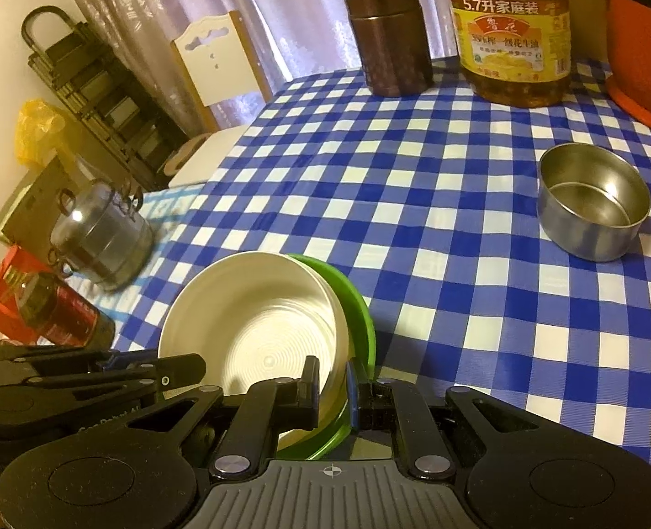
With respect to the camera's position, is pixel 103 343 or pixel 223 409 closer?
pixel 223 409

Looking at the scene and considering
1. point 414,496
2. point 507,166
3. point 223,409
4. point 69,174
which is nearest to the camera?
point 414,496

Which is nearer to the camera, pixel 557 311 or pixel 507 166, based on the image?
pixel 557 311

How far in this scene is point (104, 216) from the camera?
77.6 cm

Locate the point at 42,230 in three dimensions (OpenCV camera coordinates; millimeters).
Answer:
(-1122, -154, 1004)

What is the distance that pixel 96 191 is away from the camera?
2.587 feet

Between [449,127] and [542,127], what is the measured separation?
12.5 centimetres

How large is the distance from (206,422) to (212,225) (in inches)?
14.55

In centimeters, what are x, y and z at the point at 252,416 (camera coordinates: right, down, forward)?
(-1.8, 3.6, 7.5)

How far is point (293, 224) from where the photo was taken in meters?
0.369

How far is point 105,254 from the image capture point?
0.815 metres

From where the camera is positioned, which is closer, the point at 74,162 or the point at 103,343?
the point at 103,343

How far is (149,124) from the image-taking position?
1928mm

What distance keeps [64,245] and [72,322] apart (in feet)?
0.727

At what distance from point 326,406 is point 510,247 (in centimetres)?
21.9

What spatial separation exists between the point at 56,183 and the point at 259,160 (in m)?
1.178

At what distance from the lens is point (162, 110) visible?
1.907 metres

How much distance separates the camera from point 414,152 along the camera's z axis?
38.5 centimetres

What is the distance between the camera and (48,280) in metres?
0.632

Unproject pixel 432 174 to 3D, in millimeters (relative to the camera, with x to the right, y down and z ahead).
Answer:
(116, -100, 353)

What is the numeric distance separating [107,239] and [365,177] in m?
0.767

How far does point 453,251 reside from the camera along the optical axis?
0.285 metres

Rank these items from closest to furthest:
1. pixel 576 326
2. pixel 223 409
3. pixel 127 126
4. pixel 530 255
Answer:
pixel 223 409
pixel 576 326
pixel 530 255
pixel 127 126
